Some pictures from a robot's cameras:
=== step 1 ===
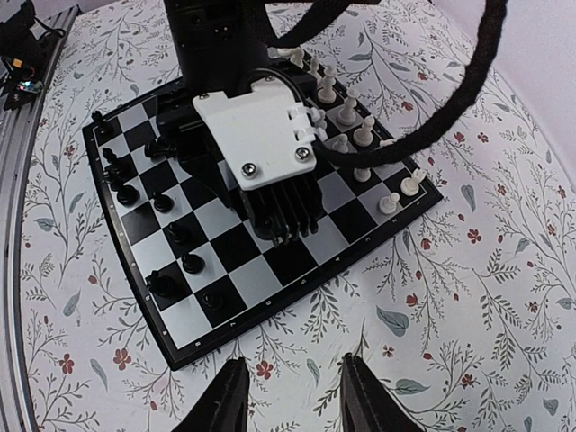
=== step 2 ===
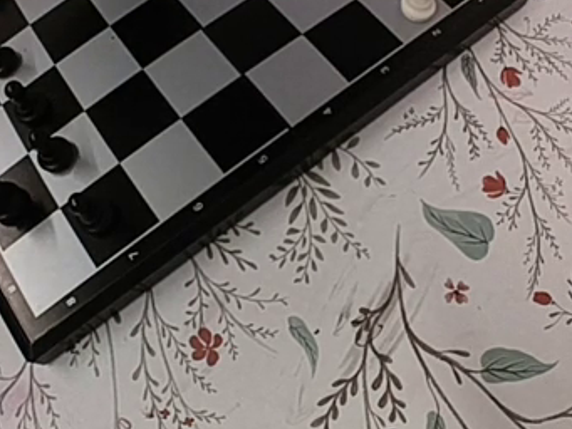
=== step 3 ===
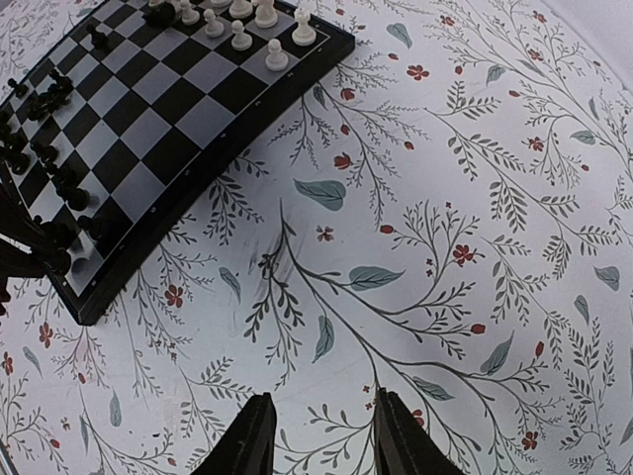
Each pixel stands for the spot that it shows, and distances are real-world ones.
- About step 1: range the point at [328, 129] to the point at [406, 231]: 12 cm.
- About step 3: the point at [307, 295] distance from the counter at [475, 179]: 14 cm.
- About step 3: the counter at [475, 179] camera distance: 21 cm.
